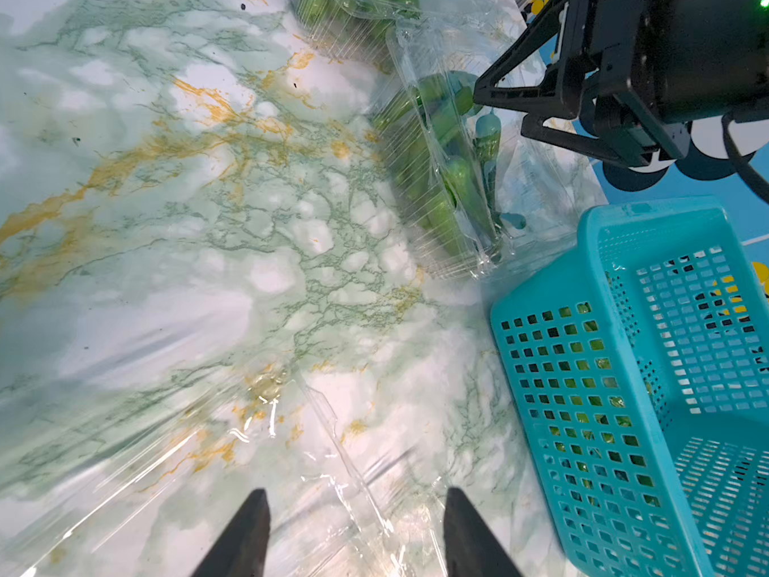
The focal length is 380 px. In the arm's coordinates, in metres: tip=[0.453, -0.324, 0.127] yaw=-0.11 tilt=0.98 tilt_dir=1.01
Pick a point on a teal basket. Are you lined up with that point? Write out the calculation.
Teal basket: pixel (706, 508)
Where the gripper would land if it went straight down: (226, 483)
Gap right in the image ≈ 0.397 m
Gap up in the image ≈ -0.033 m
Image right, in the arm's axes = (cos(yaw), sin(yaw)) = (cos(-0.11), sin(-0.11)) = (0.994, -0.110)
Image up, in the arm's axes = (-sin(yaw), cos(yaw)) = (0.110, 0.994)
Move = gap right × image right + gap up × image up = 0.397 × (0.994, -0.110) + (-0.033) × (0.110, 0.994) = (0.391, -0.076) m
Target = tip + move = (0.453, -0.324) + (0.391, -0.076) = (0.844, -0.400) m
Length of the move = √(0.391² + (-0.076)²) = 0.398 m
Lined up (within 0.02 m)? 0.398 ≥ 0.02, so no
